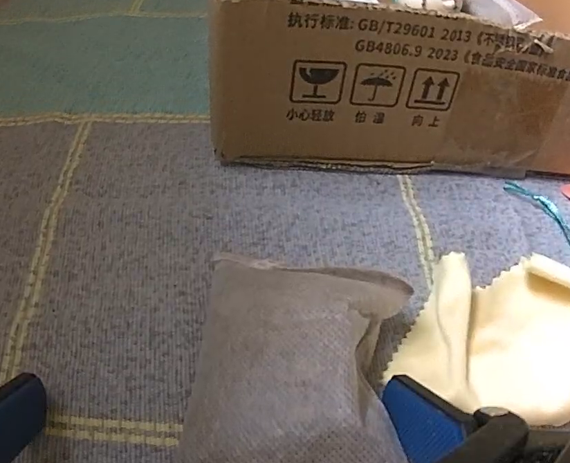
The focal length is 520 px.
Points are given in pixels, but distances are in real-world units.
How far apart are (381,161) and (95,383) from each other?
151 millimetres

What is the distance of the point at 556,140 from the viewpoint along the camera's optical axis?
0.737 ft

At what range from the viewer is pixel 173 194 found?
20.4cm

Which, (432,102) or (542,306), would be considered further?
(432,102)

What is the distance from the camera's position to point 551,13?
13.00 inches

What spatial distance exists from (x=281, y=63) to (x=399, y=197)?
78mm

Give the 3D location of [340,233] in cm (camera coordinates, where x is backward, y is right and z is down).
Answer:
(-20.0, 2.2, 0.1)

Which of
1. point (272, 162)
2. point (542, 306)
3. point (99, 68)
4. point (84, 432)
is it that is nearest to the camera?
point (84, 432)

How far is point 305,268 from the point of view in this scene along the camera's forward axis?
0.574 ft

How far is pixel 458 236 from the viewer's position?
206 millimetres

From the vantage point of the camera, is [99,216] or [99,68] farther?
[99,68]

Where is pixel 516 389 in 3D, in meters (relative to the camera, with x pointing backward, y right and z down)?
(-0.147, 0.075, 0.048)

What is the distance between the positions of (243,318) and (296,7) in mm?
106

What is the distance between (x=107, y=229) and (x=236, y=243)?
0.050 m

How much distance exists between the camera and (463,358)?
0.502 ft

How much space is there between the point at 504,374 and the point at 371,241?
0.074 meters

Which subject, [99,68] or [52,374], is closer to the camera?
[52,374]

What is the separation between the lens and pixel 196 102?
0.827 feet

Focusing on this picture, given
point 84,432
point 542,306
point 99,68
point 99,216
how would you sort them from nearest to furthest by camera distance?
point 84,432, point 542,306, point 99,216, point 99,68

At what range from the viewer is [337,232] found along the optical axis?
20.0 centimetres

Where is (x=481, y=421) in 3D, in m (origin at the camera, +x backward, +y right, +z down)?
(-0.098, 0.043, 0.039)

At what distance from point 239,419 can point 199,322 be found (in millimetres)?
42

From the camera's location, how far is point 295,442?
0.127m
